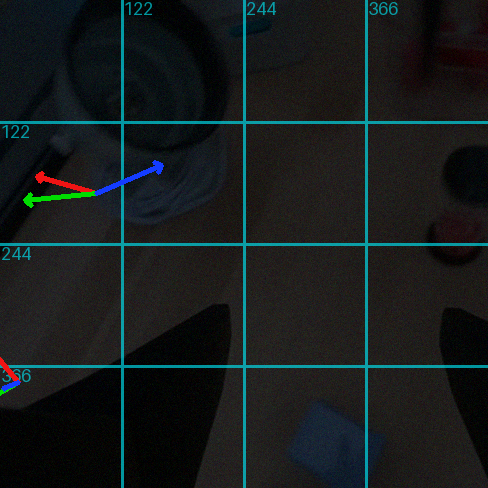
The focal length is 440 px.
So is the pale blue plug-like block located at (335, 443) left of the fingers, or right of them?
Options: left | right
right
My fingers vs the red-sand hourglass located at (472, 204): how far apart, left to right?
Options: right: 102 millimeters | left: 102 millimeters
right: 102 millimeters
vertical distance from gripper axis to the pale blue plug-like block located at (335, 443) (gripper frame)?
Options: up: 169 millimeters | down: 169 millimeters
down: 169 millimeters
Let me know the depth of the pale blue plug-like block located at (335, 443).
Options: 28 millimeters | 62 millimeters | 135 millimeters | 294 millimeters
294 millimeters
